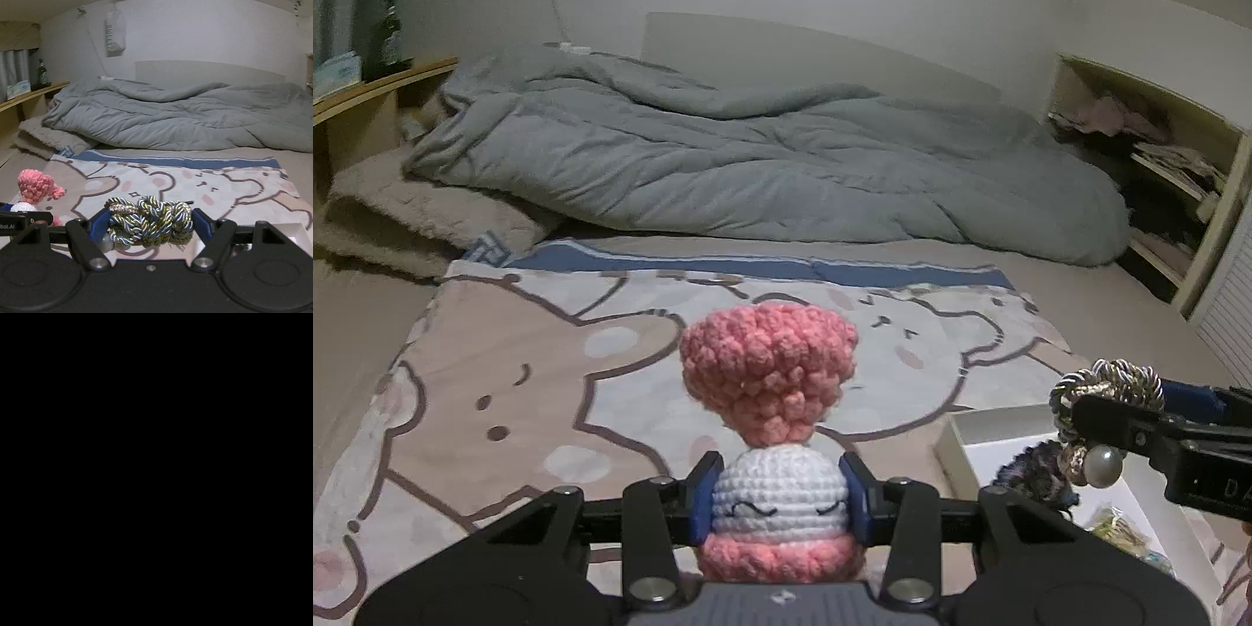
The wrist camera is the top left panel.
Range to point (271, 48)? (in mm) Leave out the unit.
951
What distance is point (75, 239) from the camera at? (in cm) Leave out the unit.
6.7
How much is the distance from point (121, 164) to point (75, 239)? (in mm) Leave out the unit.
595
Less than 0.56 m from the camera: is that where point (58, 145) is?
No.
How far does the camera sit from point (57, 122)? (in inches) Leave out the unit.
29.4
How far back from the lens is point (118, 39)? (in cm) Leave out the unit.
101.1
